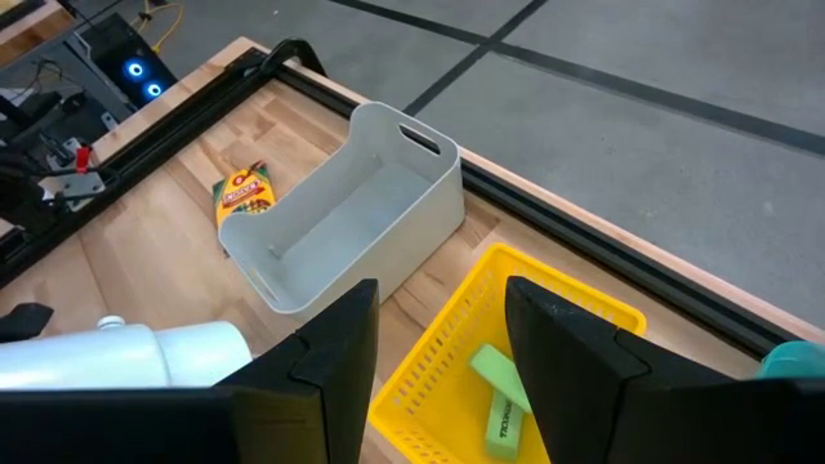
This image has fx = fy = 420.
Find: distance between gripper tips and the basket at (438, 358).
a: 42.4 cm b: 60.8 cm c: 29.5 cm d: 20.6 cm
d: 20.6 cm
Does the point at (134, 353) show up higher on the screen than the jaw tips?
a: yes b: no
b: no
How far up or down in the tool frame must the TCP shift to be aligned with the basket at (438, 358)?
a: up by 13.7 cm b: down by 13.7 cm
b: down by 13.7 cm
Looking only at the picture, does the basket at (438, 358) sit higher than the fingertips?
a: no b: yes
a: no
